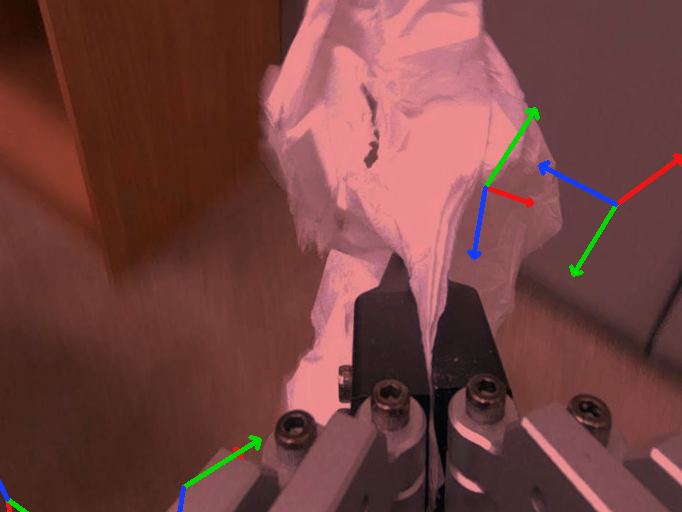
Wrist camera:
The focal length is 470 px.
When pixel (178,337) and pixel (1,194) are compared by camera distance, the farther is pixel (1,194).
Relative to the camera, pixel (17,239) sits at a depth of 24.2 inches.
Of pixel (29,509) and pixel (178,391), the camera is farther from pixel (178,391).
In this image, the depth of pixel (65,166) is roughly 22.9 inches.
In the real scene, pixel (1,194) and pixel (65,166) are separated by 5.7 inches, point to point.
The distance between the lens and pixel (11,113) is 24.7 inches.
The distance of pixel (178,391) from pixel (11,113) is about 14.6 inches.
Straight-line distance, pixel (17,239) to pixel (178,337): 9.8 inches.
